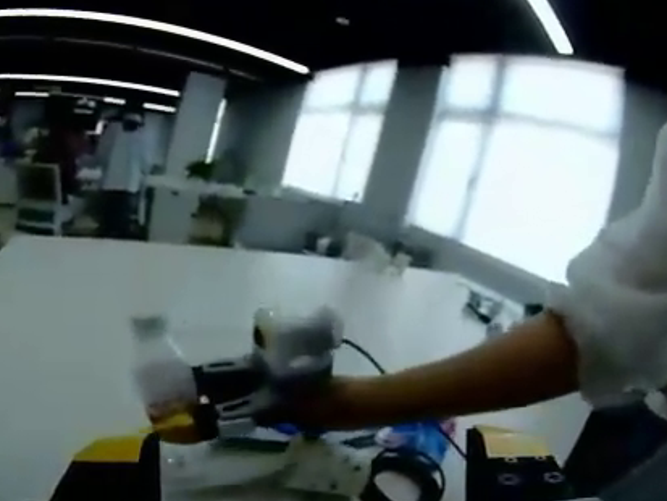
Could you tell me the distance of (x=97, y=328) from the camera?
47.1 centimetres

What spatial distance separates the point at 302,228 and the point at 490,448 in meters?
2.599

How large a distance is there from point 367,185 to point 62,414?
3.582 metres

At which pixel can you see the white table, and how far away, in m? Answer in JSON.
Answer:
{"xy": [42, 341], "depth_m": 0.374}

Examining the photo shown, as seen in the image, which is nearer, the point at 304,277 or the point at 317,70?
the point at 304,277

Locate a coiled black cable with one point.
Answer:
(402,482)

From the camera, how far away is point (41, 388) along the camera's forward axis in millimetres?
290

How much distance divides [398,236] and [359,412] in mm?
2961

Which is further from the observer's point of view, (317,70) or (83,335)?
(317,70)

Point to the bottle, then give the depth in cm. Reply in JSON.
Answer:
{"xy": [159, 375], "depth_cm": 24.8}

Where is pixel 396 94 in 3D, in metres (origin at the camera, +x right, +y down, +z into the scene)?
(0.714, -1.724, 3.470)

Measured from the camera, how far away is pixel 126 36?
378.1 cm

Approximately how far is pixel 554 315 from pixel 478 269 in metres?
2.539

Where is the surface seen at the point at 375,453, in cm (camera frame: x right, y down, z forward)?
(6.1, 26.5, 39.5)

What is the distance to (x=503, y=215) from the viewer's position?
2.512m

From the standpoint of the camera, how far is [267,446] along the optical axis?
0.356m

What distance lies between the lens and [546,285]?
7.075 ft

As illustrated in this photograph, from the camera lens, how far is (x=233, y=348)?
564mm

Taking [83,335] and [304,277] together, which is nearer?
[83,335]

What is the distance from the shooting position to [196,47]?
4.527 meters
